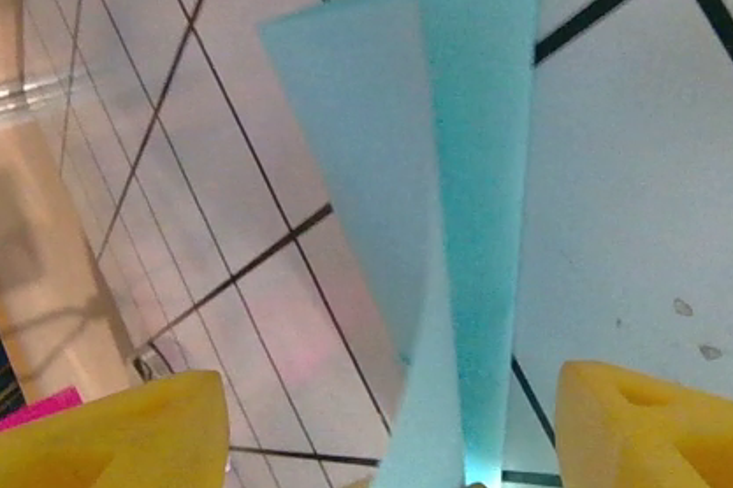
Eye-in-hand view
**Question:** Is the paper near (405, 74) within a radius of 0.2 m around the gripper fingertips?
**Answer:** Yes.

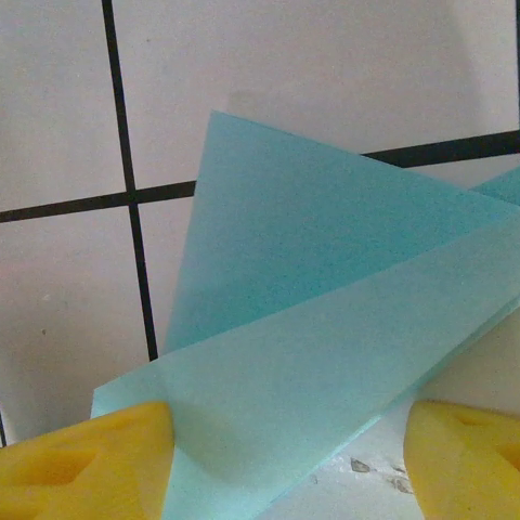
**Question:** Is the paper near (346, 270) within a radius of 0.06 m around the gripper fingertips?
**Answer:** Yes.

